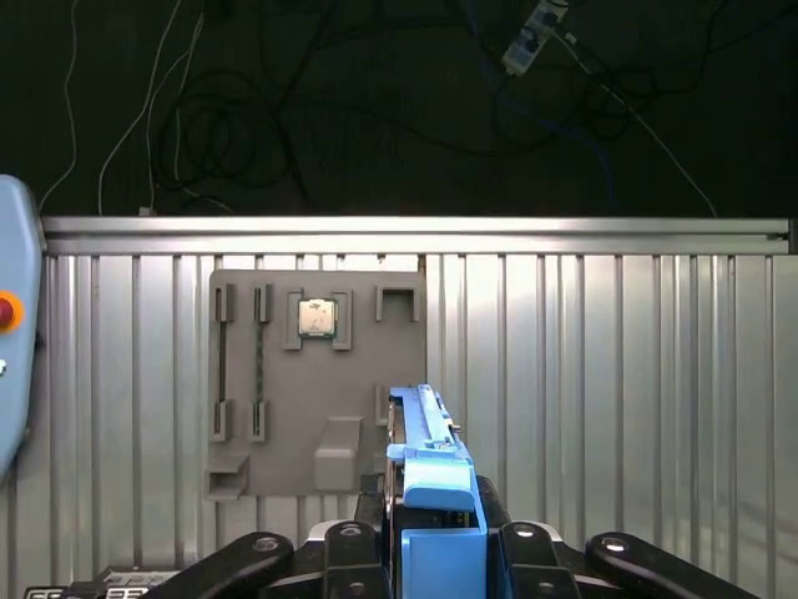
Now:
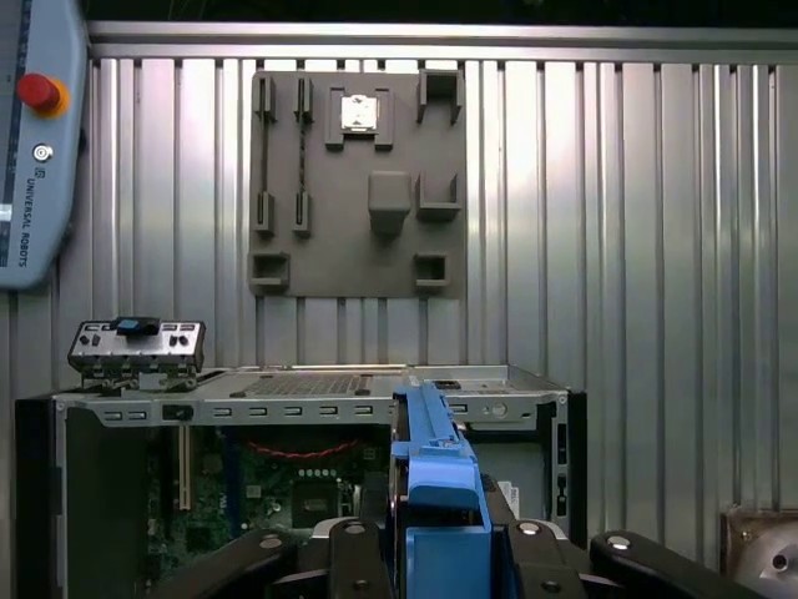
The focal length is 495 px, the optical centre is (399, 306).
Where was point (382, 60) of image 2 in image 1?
[341, 255]
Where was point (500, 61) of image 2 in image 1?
[461, 255]
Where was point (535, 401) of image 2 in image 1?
out of view
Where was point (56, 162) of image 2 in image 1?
[11, 374]
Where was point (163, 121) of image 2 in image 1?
[121, 319]
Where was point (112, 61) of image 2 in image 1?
[70, 258]
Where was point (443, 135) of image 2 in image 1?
[402, 334]
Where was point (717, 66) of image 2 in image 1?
[678, 257]
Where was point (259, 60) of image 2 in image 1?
[218, 256]
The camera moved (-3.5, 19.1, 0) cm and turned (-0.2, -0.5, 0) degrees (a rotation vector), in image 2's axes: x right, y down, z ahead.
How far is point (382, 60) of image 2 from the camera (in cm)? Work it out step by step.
Same point in image 1: (341, 255)
Lens distortion: small
Without the rotation = (341, 255) rotated by (0.2, 0.5, 0) degrees = (345, 253)
Shift in y = 253 - 60 = 193 px
Pixels from centre = 253 - 306 = -53 px
Depth = (focal length * move down - pixels from centre * move ahead) / shift = (495 * 19.1 - (-53) * 0) / 193 = (9454.5 - 0) / 193 = 9454.5 / 193 = 49.0 cm
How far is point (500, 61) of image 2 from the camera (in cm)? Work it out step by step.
Same point in image 1: (461, 255)
Lens distortion: small
Without the rotation = (461, 255) rotated by (0.2, 0.5, 0) degrees = (465, 253)
Shift in y = 253 - 61 = 192 px
Pixels from centre = 253 - 306 = -53 px
Depth = (focal length * move down - pixels from centre * move ahead) / shift = (495 * 19.1 - (-53) * 0) / 192 = (9454.5 - 0) / 192 = 9454.5 / 192 = 49.2 cm
